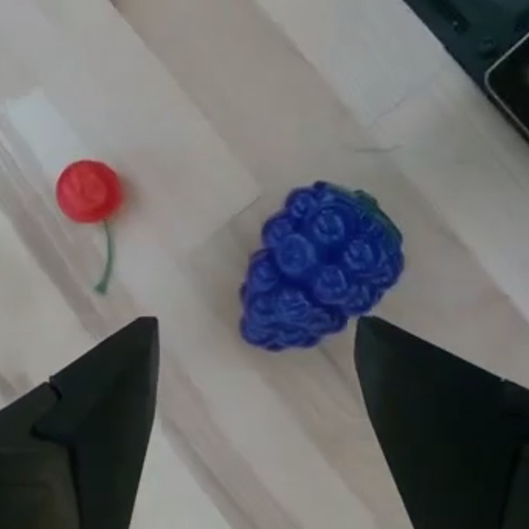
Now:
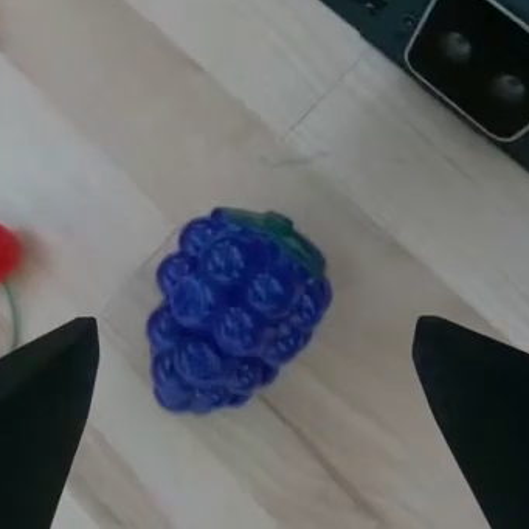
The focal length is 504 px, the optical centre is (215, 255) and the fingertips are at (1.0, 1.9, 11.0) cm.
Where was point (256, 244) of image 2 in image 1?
[354, 215]
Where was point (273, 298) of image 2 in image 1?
[363, 261]
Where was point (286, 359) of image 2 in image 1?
[358, 312]
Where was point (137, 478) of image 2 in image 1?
[203, 399]
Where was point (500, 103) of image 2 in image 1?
out of view
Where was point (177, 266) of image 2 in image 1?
[280, 225]
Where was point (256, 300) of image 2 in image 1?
[351, 260]
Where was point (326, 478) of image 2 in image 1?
[363, 416]
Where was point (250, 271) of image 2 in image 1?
[347, 236]
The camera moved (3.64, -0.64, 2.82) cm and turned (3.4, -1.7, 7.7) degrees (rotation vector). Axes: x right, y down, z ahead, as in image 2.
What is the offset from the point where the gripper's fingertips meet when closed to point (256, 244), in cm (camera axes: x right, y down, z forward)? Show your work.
Same point in image 1: (354, 215)
Lens distortion: small
With the camera's turn undone = (354, 215) rotated by (-3.4, 1.7, -7.7) degrees = (365, 225)
Disparity in x = 365 − 256 = 109 px
Pixels from centre = 365 − 215 = 150 px
Depth = (focal length × move right − pixels from centre × move ahead) / disparity = (504 × 3.64 − 150 × 2.82) / 109 = (1834.56 − 423) / 109 = 1411.56 / 109 = 13.0 cm
Right of the camera = (x − centre x) × depth / focal length = (256 − 215) × 13.0 / 504 = 1.1 cm
Down from the camera = (y − centre y) × depth / focal length = (244 − 255) × 13.0 / 504 = -0.3 cm
Offset = (right, down, depth) − fingertips = (1.1, -0.3, 13.0) − (1.0, 1.9, 11.0) = (0.1, -2.2, 2.0) cm
Would closing now pinch that exact spot? no
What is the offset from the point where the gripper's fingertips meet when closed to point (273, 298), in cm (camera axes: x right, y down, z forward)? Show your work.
Same point in image 1: (363, 261)
Lens distortion: small
With the camera's turn undone = (363, 261) rotated by (-3.4, 1.7, -7.7) degrees = (381, 270)
Disparity in x = 381 − 273 = 108 px
Pixels from centre = 381 − 215 = 166 px
Depth = (focal length × move right − pixels from centre × move ahead) / disparity = (504 × 3.64 − 166 × 2.82) / 108 = (1834.56 − 468.12) / 108 = 1366.44 / 108 = 12.7 cm
Right of the camera = (x − centre x) × depth / focal length = (273 − 215) × 12.7 / 504 = 1.5 cm
Down from the camera = (y − centre y) × depth / focal length = (298 − 255) × 12.7 / 504 = 1.1 cm
Offset = (right, down, depth) − fingertips = (1.5, 1.1, 12.7) − (1.0, 1.9, 11.0) = (0.5, -0.8, 1.7) cm
Would closing now pinch that exact spot? no
